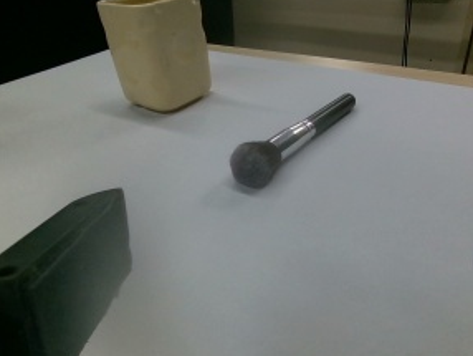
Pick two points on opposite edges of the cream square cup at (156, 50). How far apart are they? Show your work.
Physical span ≈ 9.9 cm
Opposite edges: (112, 60), (206, 41)
Apparent span = √((206 − 112)² + (60 − 41)²) = 96 px
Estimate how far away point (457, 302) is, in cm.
17.5
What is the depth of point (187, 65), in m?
0.373
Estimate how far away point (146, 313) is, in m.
0.182
